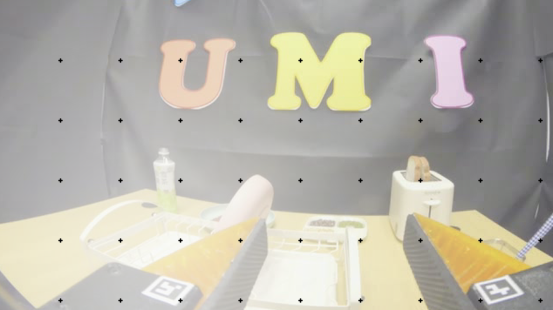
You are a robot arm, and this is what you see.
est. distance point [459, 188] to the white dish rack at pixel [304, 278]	72.5cm
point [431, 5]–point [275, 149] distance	85.7cm
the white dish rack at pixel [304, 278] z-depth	43.9cm
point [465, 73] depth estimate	79.5cm
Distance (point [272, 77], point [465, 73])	69.5cm
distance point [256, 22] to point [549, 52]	115.2cm
